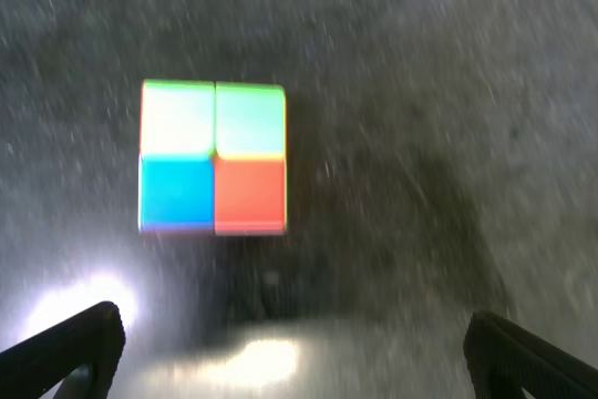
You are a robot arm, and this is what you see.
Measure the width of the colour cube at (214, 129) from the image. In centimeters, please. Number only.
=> 5
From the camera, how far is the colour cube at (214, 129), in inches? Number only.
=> 5
